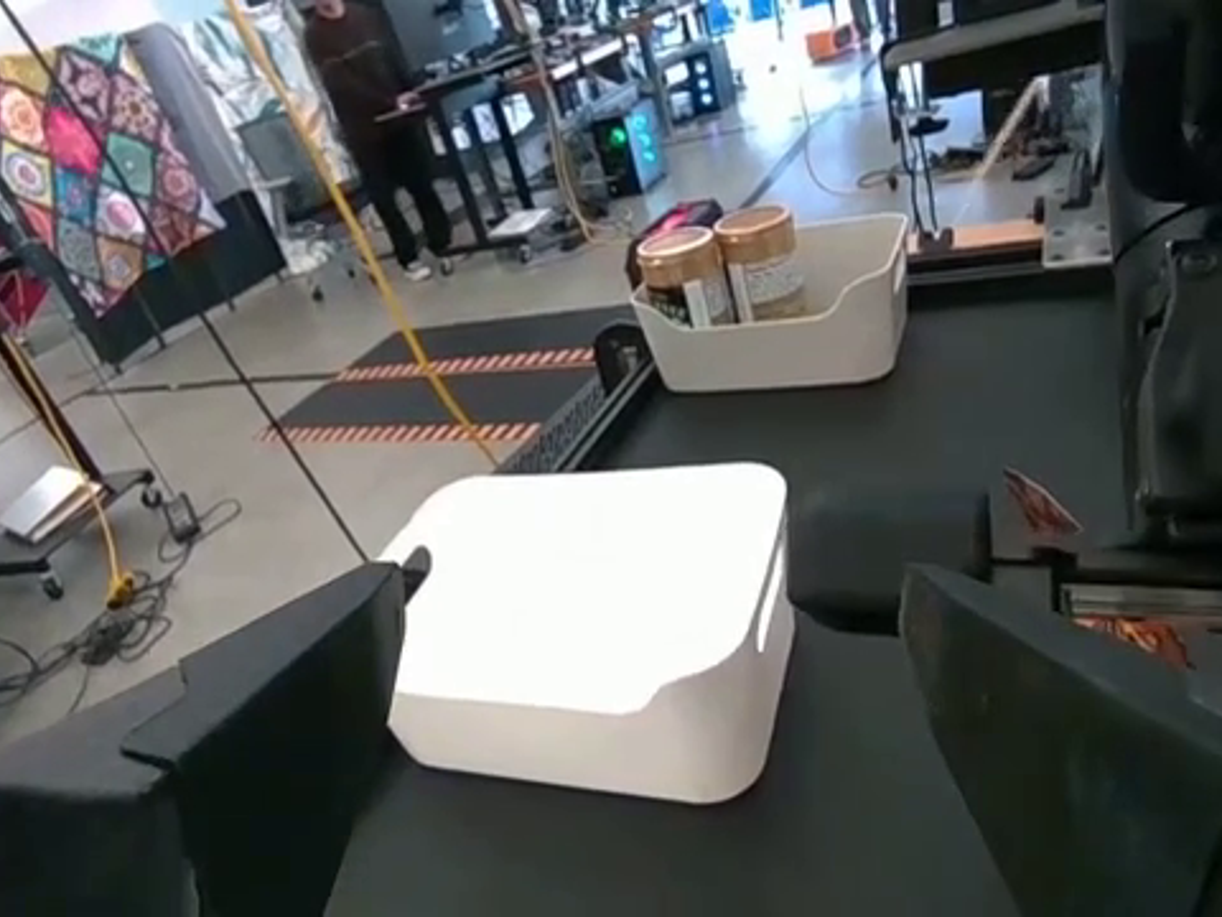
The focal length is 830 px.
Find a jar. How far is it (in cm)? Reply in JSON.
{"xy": [754, 230], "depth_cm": 58.8}
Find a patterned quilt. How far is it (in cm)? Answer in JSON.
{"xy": [34, 123], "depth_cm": 417.7}
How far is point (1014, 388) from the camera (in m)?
0.531
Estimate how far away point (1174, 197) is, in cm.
16.0
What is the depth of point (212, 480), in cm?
306.4
